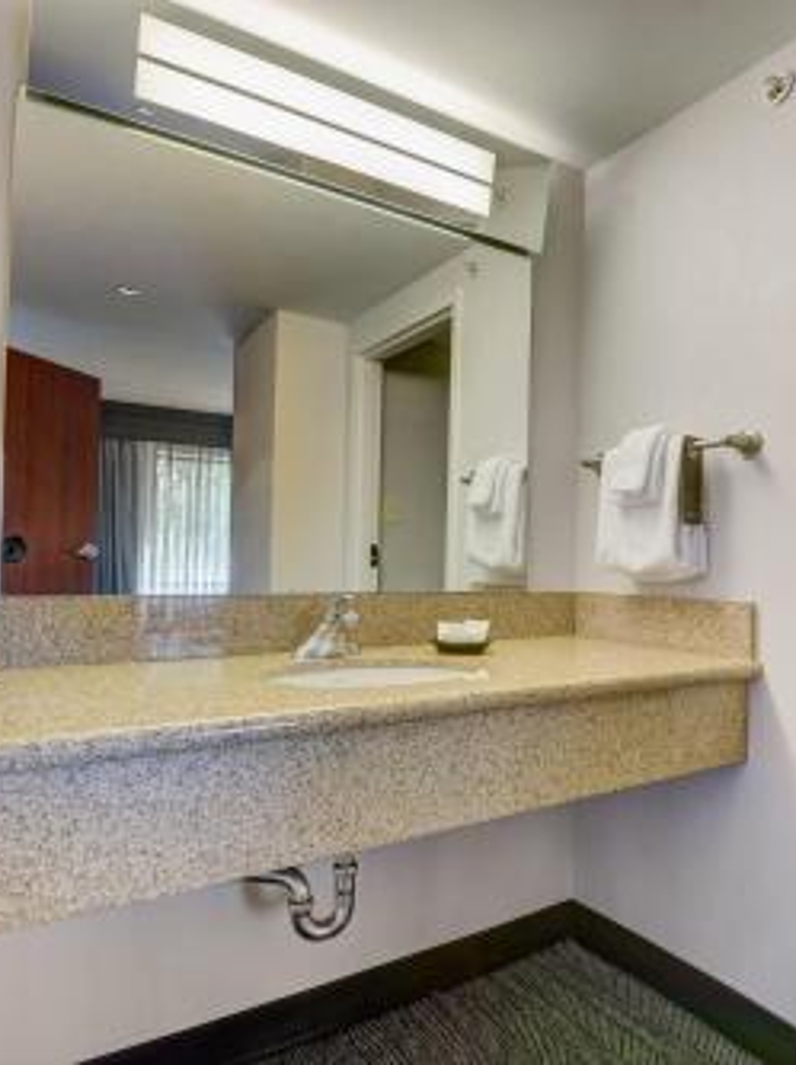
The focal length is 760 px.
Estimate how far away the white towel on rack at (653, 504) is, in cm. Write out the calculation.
Endpoints: (653, 425), (653, 583)
Real size ≈ 34.1 cm
Size in pixels = 583 - 425 = 158 px
Depth = focal length * real size / size in pixels = 760 * 34.1 / 158 = 164.0 cm
